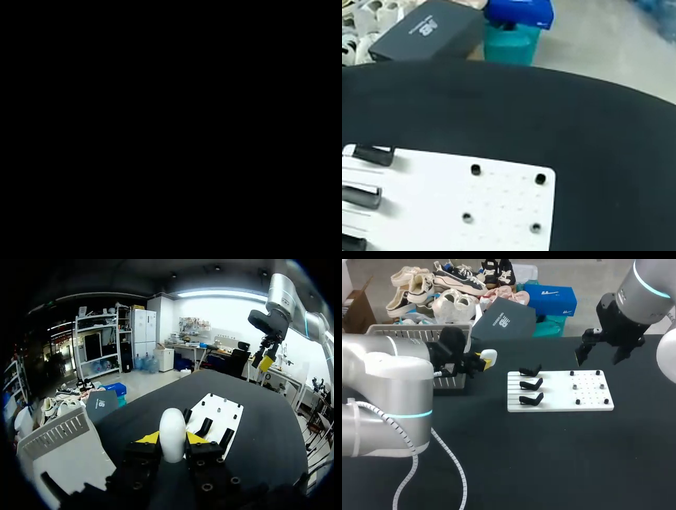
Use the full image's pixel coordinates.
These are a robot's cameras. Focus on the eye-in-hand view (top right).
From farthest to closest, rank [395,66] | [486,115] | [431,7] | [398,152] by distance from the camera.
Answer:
[431,7] > [395,66] > [486,115] > [398,152]

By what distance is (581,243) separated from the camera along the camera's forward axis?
273mm

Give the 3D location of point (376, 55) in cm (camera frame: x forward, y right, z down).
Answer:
(63.5, -36.1, -22.4)

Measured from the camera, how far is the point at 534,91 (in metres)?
0.40

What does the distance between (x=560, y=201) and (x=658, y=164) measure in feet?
0.62

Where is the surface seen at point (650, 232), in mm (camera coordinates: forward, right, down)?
(288, 205, 128)

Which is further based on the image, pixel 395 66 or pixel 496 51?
pixel 496 51

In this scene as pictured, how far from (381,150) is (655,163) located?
1.312 feet

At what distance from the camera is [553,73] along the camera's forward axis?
0.43 m

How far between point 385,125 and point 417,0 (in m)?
0.76

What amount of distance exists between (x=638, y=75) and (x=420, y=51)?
5.170 feet

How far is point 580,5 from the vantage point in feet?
7.04

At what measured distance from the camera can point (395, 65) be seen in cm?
42.2

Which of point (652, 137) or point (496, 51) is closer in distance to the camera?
point (652, 137)

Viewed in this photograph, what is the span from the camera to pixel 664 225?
296 mm

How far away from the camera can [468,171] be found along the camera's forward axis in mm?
302

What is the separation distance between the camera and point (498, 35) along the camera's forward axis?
1211 mm
